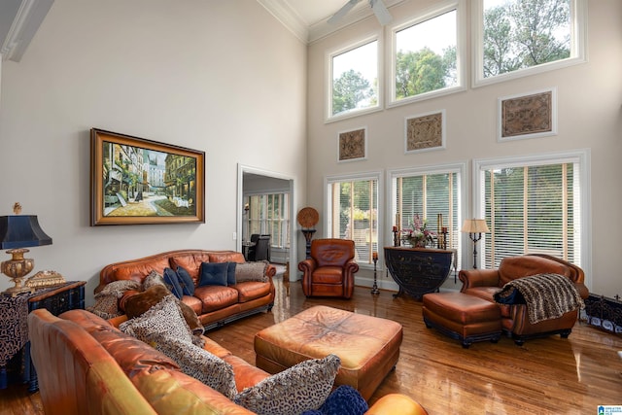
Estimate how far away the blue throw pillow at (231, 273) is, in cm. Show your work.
Edge pixels: (232, 261), (231, 286)
Physical span ≈ 33.5 cm
Span in pixels = √((232 − 231)² + (286 − 261)²) = 25 px
Focal length ≈ 280 px
Depth = focal length × physical span ÷ span in pixels = 280 × 33.5 ÷ 25 = 375.2 cm
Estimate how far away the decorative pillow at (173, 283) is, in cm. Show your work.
Edge pixels: (166, 267), (178, 298)
Physical span ≈ 38.6 cm
Span in pixels = √((178 − 166)² + (298 − 267)²) = 33 px
Depth = focal length × physical span ÷ span in pixels = 280 × 38.6 ÷ 33 = 327.5 cm
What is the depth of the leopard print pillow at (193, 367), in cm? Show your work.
Edge pixels: (146, 338), (237, 389)
Physical span ≈ 43.4 cm
Span in pixels = √((237 − 146)² + (389 − 338)²) = 104 px
Depth = focal length × physical span ÷ span in pixels = 280 × 43.4 ÷ 104 = 116.8 cm
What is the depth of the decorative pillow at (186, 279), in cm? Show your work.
Edge pixels: (180, 266), (190, 296)
Physical span ≈ 38.1 cm
Span in pixels = √((190 − 180)² + (296 − 266)²) = 32 px
Depth = focal length × physical span ÷ span in pixels = 280 × 38.1 ÷ 32 = 333.4 cm
